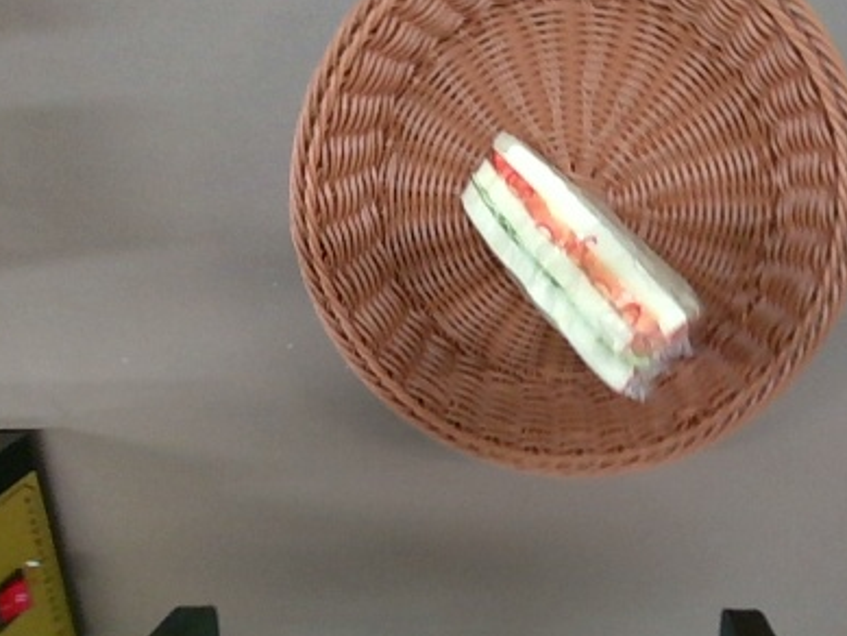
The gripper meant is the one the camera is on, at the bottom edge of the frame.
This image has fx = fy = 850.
| distance from fingertips to the basket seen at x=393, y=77 | 34.1 centimetres |
